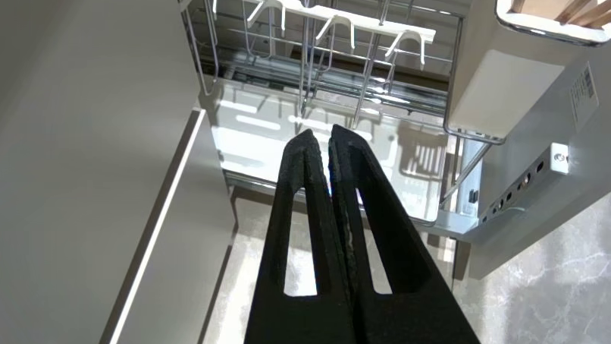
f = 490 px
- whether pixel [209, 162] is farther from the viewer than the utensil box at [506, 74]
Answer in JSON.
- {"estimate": true}
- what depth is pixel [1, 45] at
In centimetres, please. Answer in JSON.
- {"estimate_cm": 18.7}
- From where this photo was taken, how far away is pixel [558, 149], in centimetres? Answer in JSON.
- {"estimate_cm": 51.6}
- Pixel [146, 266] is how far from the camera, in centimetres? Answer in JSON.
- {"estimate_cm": 40.7}
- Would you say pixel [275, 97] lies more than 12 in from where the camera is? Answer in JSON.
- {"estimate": true}
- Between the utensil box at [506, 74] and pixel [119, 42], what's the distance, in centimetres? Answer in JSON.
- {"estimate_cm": 29.6}
